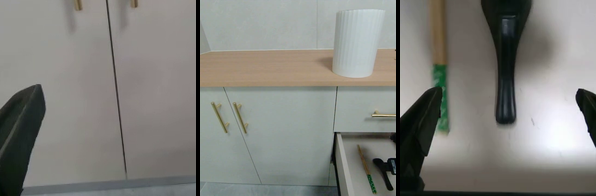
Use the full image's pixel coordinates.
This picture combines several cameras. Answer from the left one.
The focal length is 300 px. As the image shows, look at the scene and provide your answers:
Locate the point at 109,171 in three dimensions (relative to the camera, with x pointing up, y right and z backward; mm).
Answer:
(-191, 31, -777)

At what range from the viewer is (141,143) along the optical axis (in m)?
0.706

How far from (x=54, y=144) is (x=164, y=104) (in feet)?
0.902

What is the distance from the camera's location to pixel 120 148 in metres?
0.721

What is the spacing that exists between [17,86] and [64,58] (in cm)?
11.5

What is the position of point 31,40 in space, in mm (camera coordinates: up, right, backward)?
(100, -113, -546)

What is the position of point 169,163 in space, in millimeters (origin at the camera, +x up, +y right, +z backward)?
(-165, 182, -743)

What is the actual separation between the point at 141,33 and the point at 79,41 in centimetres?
10.8

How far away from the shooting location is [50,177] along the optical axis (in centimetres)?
80.2

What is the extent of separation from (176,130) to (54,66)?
304 mm

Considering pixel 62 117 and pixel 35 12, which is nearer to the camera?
pixel 35 12

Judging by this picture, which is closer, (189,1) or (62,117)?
(189,1)

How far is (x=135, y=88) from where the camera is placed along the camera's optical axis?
605mm

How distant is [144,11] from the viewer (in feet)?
1.654

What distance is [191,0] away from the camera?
0.486 m

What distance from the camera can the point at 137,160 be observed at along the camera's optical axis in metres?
0.745

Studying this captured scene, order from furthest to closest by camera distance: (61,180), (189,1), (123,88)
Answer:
(61,180)
(123,88)
(189,1)

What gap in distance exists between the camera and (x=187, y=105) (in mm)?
622

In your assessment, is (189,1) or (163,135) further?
(163,135)

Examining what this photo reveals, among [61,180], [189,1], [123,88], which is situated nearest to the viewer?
[189,1]

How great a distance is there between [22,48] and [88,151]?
29.5 cm

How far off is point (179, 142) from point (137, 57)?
0.256 meters

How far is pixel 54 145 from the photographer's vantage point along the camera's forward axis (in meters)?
0.721
